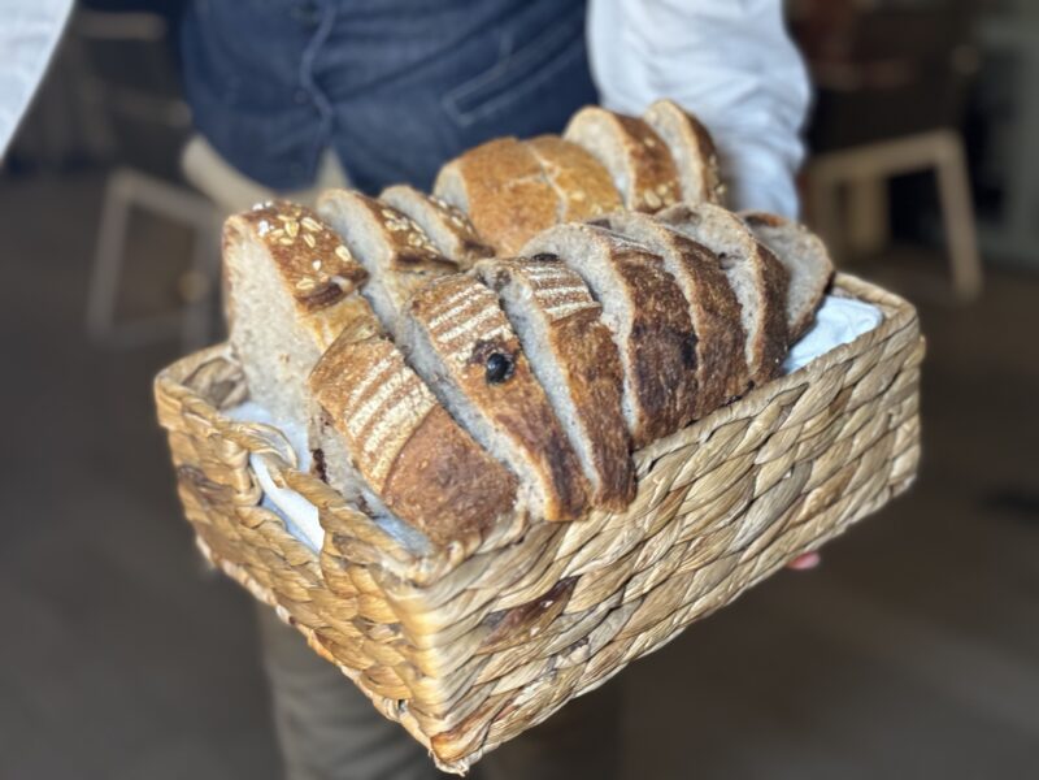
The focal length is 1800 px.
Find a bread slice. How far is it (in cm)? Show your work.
Location: (572, 367)
Edge pixels: (525, 260), (629, 502)
Apparent size = √((629 − 525)² + (502 − 260)²) = 263 px
Physical size ≈ 12.5 cm
Depth = focal length × physical size ÷ apparent size = 1800 × 12.5 ÷ 263 = 85.6 cm
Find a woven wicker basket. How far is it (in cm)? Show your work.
Location: (540, 572)
Edge pixels: (260, 598), (914, 468)
Apparent size = √((914 − 260)² + (598 − 468)²) = 667 px
Physical size ≈ 32.7 cm
Depth = focal length × physical size ÷ apparent size = 1800 × 32.7 ÷ 667 = 88.2 cm
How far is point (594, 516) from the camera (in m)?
0.831
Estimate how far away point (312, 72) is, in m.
1.188
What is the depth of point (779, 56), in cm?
116.9
